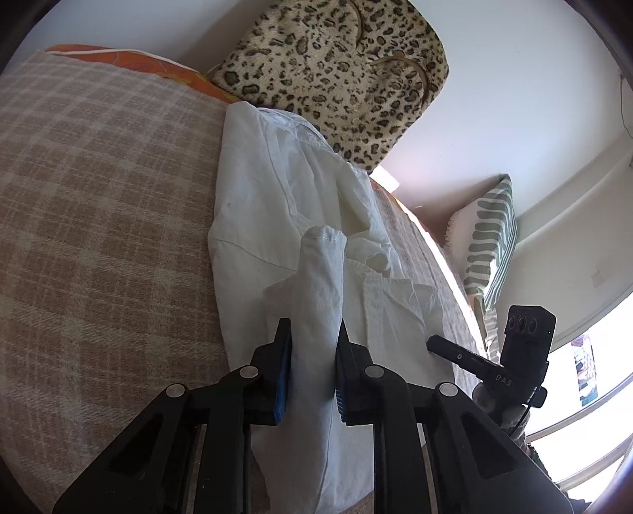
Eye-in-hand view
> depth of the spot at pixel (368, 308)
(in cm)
approximately 19.6 centimetres
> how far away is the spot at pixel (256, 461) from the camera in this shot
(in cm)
approximately 9.1 centimetres
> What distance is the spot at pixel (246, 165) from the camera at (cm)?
approximately 18.4 centimetres
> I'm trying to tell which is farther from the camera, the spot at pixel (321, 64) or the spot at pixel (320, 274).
the spot at pixel (321, 64)
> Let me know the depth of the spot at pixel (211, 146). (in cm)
approximately 19.9 centimetres
